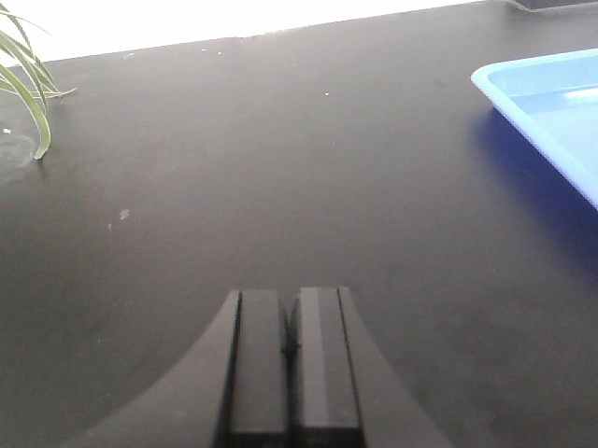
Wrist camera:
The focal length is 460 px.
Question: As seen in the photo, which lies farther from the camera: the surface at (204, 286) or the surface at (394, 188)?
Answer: Out of the surface at (204, 286) and the surface at (394, 188), the one further from the camera is the surface at (394, 188).

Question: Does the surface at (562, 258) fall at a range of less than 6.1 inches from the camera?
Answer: No

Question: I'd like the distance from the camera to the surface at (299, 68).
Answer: Relative to the camera, the surface at (299, 68) sits at a depth of 24.3 inches.

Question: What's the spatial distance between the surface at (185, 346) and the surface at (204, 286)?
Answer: distance from the surface at (185, 346) to the surface at (204, 286) is roughly 2.0 inches

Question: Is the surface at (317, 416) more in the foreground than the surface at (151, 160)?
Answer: Yes

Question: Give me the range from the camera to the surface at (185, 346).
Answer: In camera coordinates, the surface at (185, 346) has a depth of 10.5 inches.

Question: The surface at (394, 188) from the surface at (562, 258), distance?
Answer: A string stretched from the surface at (394, 188) to the surface at (562, 258) would measure 5.0 inches.

